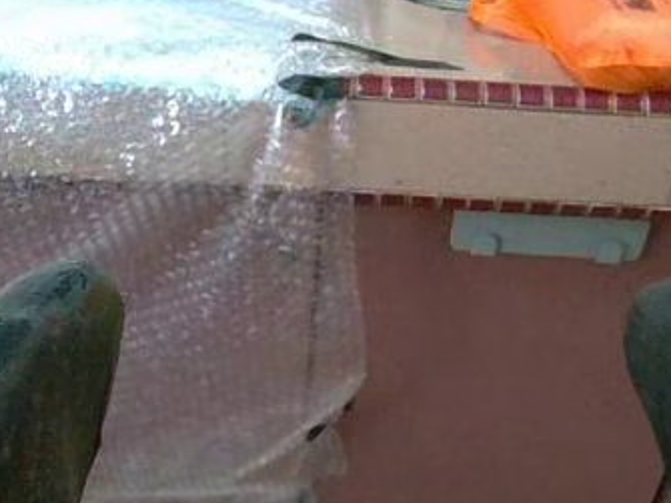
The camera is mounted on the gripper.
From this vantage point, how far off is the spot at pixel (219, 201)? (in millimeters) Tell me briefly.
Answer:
Looks like 507 millimetres.
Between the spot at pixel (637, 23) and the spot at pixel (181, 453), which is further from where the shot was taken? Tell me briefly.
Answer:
The spot at pixel (181, 453) is farther.
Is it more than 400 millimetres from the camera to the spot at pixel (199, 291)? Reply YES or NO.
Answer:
YES
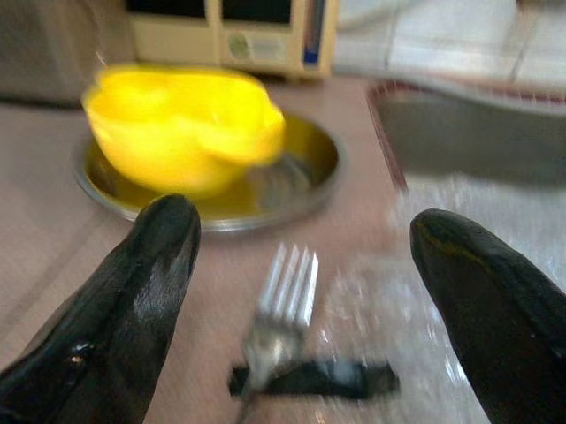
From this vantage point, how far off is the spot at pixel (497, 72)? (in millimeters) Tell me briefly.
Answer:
Looks like 531 millimetres.
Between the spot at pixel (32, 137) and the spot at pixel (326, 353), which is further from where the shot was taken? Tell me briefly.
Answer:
The spot at pixel (32, 137) is farther.
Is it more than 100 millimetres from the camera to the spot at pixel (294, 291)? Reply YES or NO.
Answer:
YES
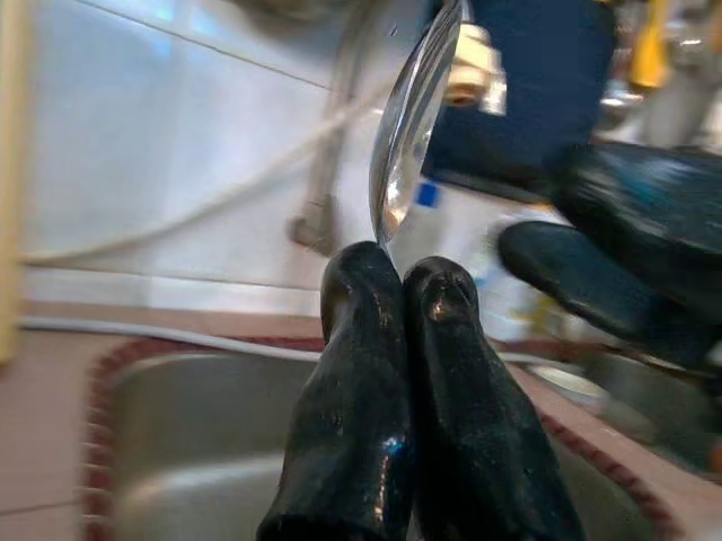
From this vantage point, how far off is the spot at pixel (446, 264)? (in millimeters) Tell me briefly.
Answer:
Looks like 96 millimetres.
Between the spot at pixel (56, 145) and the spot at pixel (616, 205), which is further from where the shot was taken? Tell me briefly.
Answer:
The spot at pixel (56, 145) is farther.
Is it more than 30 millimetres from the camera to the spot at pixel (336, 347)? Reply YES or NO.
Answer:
YES
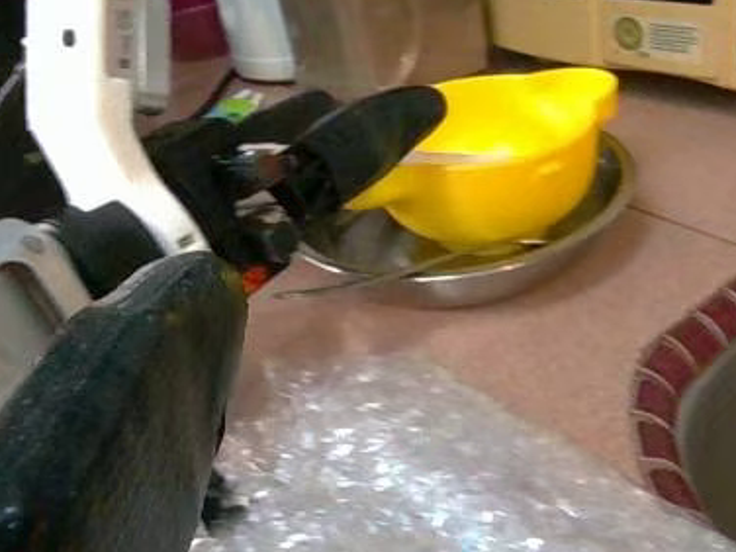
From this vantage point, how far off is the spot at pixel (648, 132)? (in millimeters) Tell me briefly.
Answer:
Looks like 433 millimetres.
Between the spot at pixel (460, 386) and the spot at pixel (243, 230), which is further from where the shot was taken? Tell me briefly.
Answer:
The spot at pixel (243, 230) is farther.
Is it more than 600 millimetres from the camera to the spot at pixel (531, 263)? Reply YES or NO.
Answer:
NO
